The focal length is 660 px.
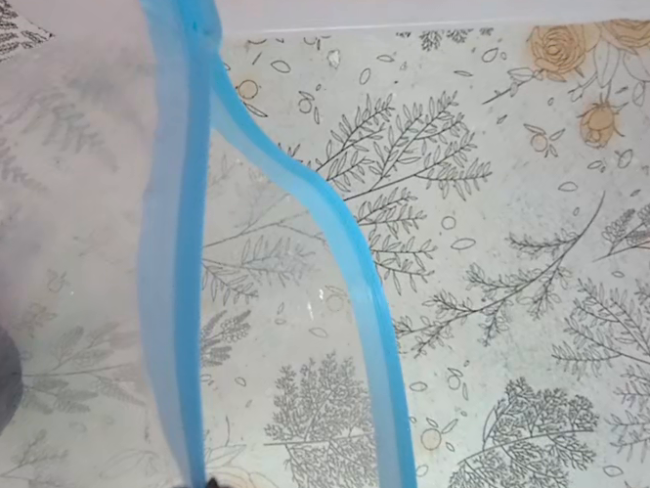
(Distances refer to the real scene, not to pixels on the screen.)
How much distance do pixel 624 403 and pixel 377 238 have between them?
0.137 m

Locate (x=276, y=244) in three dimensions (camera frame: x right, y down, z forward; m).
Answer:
(-0.024, 0.000, 0.296)

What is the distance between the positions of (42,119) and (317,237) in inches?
5.14

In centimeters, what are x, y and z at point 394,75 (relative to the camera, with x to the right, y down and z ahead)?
(2.9, -7.2, 30.4)

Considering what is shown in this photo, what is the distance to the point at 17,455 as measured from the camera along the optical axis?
0.276 metres

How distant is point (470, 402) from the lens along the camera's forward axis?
0.328 m

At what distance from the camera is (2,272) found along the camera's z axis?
267 millimetres

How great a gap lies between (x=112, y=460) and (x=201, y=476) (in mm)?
211

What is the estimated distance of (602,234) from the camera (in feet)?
1.108

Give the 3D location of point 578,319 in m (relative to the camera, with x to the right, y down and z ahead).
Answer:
(0.112, 0.030, 0.338)

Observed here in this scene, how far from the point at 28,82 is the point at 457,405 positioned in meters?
0.235

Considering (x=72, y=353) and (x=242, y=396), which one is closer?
(x=72, y=353)

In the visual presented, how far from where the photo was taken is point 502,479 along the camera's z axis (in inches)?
13.20

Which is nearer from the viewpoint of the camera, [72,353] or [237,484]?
[72,353]

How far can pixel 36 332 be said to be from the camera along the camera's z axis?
0.273m

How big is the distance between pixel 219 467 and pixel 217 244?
9.1 cm

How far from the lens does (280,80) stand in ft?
0.950

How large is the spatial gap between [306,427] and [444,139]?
136 millimetres

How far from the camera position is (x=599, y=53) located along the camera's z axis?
32.9 centimetres

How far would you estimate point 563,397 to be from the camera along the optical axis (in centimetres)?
34.0
